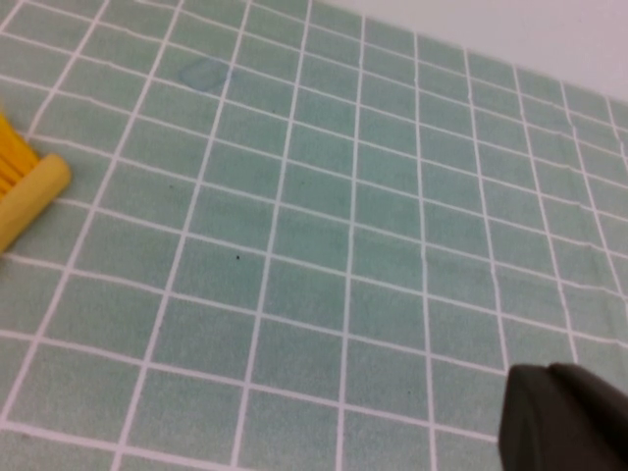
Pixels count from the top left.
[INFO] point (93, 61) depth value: 38.2 cm
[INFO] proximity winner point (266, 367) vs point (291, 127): point (266, 367)
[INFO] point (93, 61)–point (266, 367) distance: 23.3 cm
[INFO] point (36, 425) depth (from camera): 24.2 cm
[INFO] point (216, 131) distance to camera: 37.7 cm
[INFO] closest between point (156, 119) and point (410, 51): point (156, 119)
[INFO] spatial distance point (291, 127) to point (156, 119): 9.0 cm
